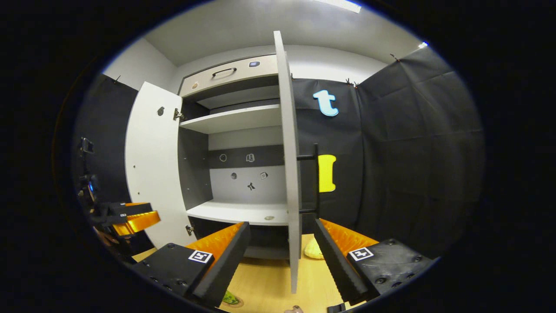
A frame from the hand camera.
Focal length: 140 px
Of point (x=200, y=221) and point (x=365, y=141), which one is farther from the camera?
point (x=365, y=141)
Tell me whether point (x=239, y=59) is closer to the camera than point (x=369, y=235).
Yes.
Work out how far point (x=200, y=221) is from point (x=338, y=191). In inches, please. Leave out the unit.
38.1
Work out how far point (x=338, y=191) is from the camera's viewpoint. In inches, please. Leave out the unit.
38.9
I want to know how far point (x=301, y=66) is from the camera. In inches, please. Leave out the unit.
42.8
